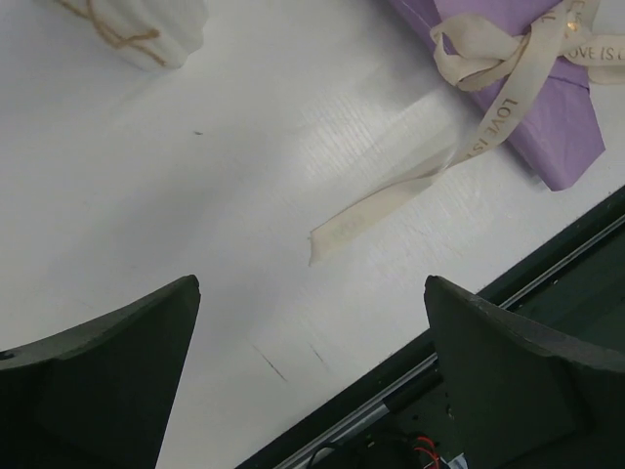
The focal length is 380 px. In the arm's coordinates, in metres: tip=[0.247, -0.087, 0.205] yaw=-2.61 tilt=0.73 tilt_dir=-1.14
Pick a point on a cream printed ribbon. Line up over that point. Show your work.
Cream printed ribbon: pixel (491, 56)
Where the gripper would land: (296, 225)
Offset right in the picture ~ 0.135 m
Offset up in the picture ~ 0.123 m
Picture right, in the arm's axes = (cos(yaw), sin(yaw)) = (cos(-2.61), sin(-2.61)) = (-0.862, -0.507)
Picture up, in the arm's axes = (-sin(yaw), cos(yaw)) = (0.507, -0.862)
Move = offset right * picture right + offset up * picture up = 0.135 * (-0.862, -0.507) + 0.123 * (0.507, -0.862) = (-0.054, -0.174) m
Target = tip + move = (0.247, -0.087) + (-0.054, -0.174) = (0.193, -0.261) m
Length of the move = sqrt((-0.054)**2 + (-0.174)**2) = 0.182 m
Lined up before the move (within 0.02 m)? 0.182 >= 0.02, so no
